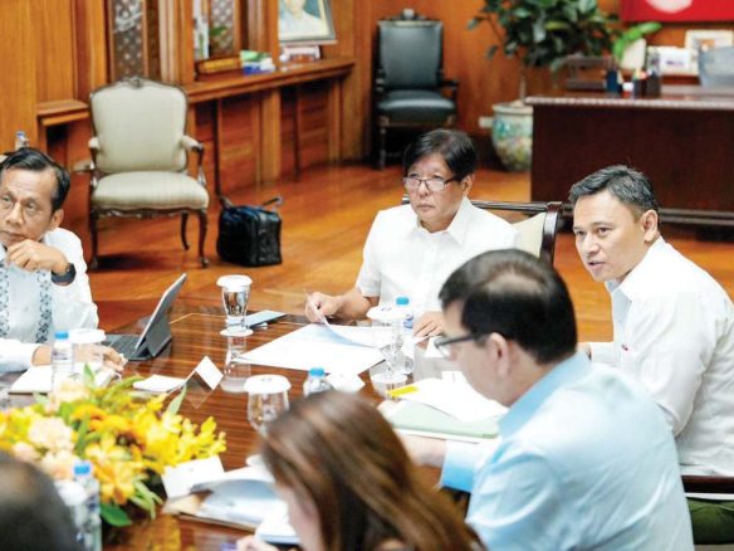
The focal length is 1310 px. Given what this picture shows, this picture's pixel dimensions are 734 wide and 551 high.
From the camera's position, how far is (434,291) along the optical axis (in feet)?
13.3

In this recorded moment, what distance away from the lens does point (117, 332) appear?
3.48 metres

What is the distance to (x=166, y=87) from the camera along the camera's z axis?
25.3 ft

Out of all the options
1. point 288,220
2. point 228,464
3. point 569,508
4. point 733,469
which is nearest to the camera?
point 569,508

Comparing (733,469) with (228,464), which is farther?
(733,469)

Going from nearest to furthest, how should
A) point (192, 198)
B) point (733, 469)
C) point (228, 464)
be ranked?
point (228, 464), point (733, 469), point (192, 198)

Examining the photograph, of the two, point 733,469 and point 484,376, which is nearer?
point 484,376

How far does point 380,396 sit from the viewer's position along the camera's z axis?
2.90 metres

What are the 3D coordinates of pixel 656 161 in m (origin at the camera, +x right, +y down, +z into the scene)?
(1.81, -0.71, 8.19)

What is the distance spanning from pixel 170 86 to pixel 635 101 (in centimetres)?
282

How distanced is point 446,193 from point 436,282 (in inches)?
11.1

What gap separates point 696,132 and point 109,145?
11.7ft

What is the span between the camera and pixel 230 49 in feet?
31.7

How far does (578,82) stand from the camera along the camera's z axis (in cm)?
858

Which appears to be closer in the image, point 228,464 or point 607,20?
point 228,464

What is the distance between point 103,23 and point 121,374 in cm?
531

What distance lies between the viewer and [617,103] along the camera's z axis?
802 centimetres

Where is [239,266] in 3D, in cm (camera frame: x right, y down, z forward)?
(-73, -5, 747)

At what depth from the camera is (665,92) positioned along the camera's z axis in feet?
27.6

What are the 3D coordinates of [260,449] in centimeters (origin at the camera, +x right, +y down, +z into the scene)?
(-13, 21, 159)

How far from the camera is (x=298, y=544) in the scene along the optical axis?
6.96 ft

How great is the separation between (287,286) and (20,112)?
168 cm

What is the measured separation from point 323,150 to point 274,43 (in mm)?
1430
